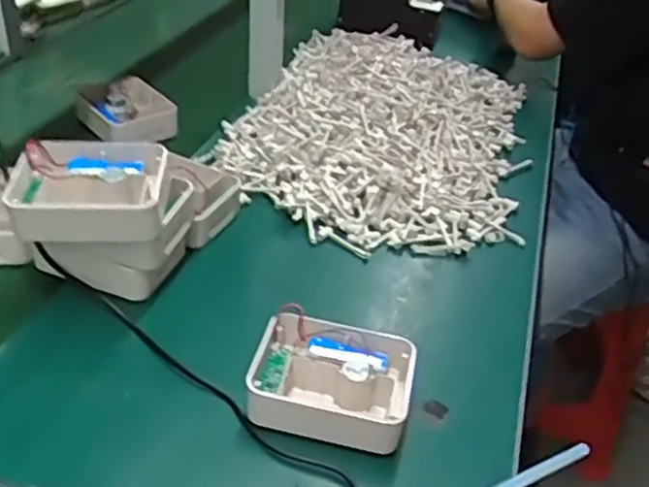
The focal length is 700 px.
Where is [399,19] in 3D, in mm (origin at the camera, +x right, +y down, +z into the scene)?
(137, -409, 1272)

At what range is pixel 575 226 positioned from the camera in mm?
1062

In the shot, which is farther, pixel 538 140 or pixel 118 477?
pixel 538 140

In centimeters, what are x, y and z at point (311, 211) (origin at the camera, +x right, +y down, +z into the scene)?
(-1.4, -3.6, 79.0)

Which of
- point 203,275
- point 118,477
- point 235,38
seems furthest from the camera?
point 235,38

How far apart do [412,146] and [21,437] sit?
602mm

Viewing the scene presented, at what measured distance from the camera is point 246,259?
0.73 metres

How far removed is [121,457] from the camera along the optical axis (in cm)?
53.1

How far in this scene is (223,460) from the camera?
0.54 meters

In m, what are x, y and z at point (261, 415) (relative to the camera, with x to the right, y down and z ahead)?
(-0.050, 0.136, 0.550)

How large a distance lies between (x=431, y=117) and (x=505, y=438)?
52.7 cm

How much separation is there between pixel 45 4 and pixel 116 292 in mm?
790

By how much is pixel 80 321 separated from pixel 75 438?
5.17 inches

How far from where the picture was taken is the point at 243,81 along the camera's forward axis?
1.01 m

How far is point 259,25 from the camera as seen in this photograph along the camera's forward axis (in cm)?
101.5

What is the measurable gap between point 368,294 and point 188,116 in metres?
0.53

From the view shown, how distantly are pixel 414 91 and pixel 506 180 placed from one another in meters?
0.23

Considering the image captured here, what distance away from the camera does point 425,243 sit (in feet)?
2.58

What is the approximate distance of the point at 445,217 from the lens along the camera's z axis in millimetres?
815

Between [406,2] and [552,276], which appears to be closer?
[552,276]

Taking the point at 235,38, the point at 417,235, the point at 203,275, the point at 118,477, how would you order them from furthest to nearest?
the point at 235,38 → the point at 417,235 → the point at 203,275 → the point at 118,477

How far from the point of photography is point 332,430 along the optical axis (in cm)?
54.2

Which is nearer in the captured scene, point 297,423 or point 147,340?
point 297,423
